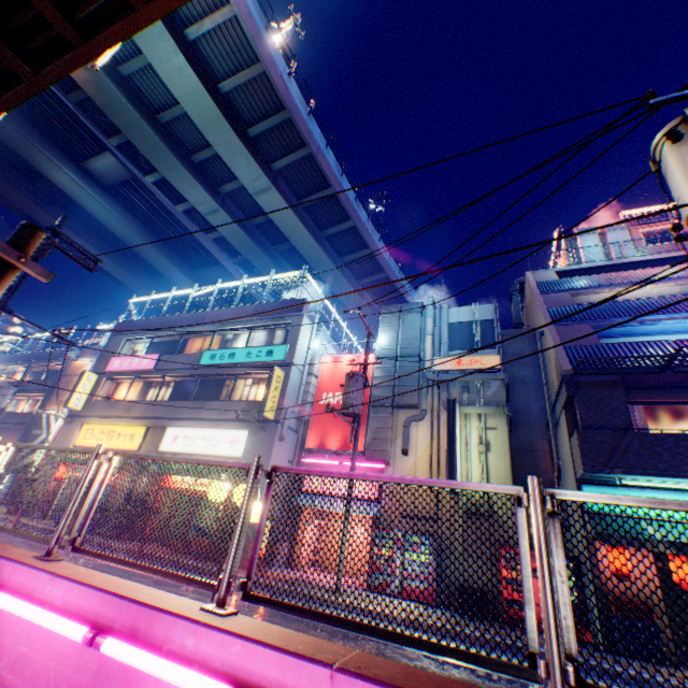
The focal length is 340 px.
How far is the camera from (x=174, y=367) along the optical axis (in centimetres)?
2069

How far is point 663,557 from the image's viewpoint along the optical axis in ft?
39.0

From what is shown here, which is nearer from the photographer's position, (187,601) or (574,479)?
(187,601)

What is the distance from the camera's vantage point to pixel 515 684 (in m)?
6.16

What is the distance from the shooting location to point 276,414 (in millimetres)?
16203

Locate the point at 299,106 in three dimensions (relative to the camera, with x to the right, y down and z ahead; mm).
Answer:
(-2979, -15827, 22969)

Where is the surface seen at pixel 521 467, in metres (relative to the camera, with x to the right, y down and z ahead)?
(7.88, 5.45, 15.24)

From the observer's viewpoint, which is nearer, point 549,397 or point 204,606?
point 204,606

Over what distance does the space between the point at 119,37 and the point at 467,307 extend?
1550cm

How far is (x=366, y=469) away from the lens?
1575 centimetres

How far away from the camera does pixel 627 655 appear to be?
8.59 m

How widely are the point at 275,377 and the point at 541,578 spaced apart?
1498 centimetres

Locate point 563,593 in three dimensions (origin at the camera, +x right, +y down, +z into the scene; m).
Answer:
(1.48, 1.68, 2.32)

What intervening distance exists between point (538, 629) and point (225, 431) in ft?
46.3

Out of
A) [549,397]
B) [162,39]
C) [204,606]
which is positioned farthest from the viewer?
[162,39]

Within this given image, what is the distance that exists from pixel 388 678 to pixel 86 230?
45479 millimetres

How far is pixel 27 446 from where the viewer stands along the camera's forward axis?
5.39 m

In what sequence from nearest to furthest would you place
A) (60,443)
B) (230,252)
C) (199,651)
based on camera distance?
(199,651) → (60,443) → (230,252)

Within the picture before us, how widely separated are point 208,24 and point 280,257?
58.3ft

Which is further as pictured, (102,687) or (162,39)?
(162,39)

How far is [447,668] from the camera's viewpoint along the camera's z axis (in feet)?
21.1

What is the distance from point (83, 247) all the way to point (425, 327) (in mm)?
14667

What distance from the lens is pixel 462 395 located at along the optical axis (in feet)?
49.9
